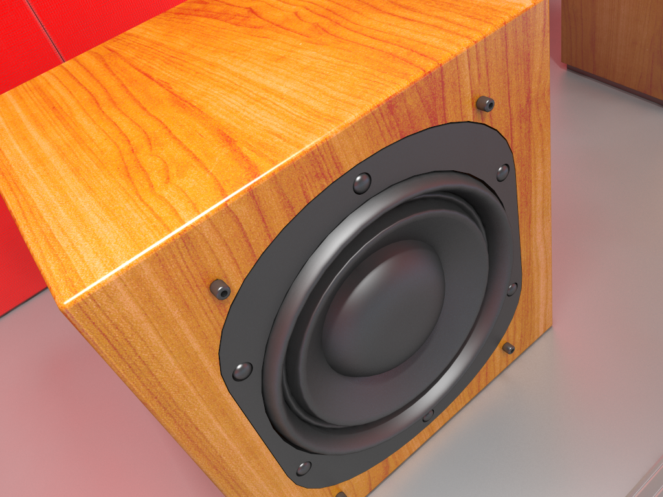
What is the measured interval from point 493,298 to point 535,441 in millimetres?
145

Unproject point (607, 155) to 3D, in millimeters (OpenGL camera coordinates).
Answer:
(381, 128, -792)

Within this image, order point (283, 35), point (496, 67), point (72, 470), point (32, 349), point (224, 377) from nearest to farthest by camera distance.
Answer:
point (224, 377)
point (496, 67)
point (283, 35)
point (72, 470)
point (32, 349)

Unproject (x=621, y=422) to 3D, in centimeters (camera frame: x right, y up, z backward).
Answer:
(27, -16, -52)

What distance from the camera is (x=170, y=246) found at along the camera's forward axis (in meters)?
0.30

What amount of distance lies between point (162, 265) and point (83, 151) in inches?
5.7

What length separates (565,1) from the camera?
90cm

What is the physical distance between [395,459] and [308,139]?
34cm

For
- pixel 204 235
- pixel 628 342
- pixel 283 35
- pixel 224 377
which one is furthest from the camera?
pixel 628 342

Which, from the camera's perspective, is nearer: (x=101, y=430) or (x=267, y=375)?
(x=267, y=375)

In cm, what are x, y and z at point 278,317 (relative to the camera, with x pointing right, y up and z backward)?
(-3, -4, -36)

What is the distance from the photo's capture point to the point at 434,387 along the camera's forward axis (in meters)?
0.52

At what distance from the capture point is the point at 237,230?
1.04 feet

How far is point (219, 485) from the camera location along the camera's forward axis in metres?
0.40

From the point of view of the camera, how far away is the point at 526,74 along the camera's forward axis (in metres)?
0.41

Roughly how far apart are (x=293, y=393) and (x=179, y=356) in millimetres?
114

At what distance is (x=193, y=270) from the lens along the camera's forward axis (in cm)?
31

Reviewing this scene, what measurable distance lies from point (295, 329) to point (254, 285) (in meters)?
0.06

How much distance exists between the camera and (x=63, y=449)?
0.67 meters

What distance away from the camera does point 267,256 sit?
1.10 ft

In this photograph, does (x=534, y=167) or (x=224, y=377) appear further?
(x=534, y=167)

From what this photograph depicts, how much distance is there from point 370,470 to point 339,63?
1.15ft
